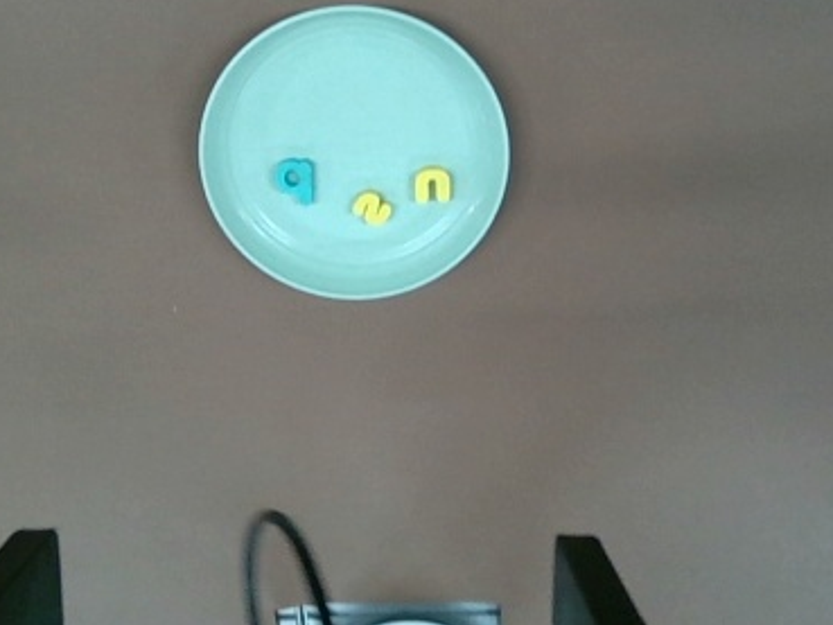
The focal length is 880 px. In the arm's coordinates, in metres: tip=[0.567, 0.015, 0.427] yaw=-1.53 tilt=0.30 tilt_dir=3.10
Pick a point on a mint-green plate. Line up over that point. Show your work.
Mint-green plate: at (360, 91)
Going straight down, the gripper lands at: (364, 64)
Offset right in the picture: about -0.003 m
Offset up in the picture: about -0.018 m
Picture right, in the arm's axes = (cos(yaw), sin(yaw)) = (cos(-1.53), sin(-1.53)) = (0.041, -0.999)
Picture up, in the arm's axes = (-sin(yaw), cos(yaw)) = (0.999, 0.041)
Move = offset right * picture right + offset up * picture up = -0.003 * (0.041, -0.999) + (-0.018) * (0.999, 0.041) = (-0.018, 0.002) m
Goal = tip + move = (0.567, 0.015) + (-0.018, 0.002) = (0.549, 0.017) m
Length of the move = sqrt((-0.018)^2 + 0.002^2) = 0.018 m
Lined up before moving (within 0.02 m)? 0.018 < 0.02, so yes
